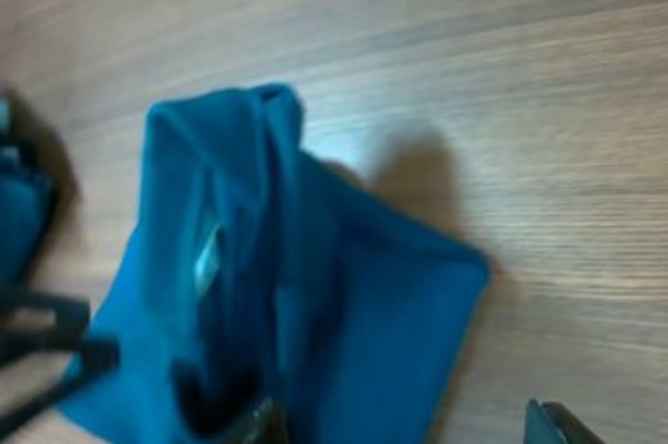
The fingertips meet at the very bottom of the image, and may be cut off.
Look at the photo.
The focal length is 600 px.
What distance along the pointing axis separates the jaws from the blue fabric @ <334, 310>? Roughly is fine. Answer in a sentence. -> The gripper's remaining advance to be level with the blue fabric @ <334, 310> is 22 cm.
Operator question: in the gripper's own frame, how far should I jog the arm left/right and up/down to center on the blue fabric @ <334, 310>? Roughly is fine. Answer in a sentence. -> Aligning the claw with the blue fabric @ <334, 310> in the tool frame takes 5 cm left and 13 cm down.
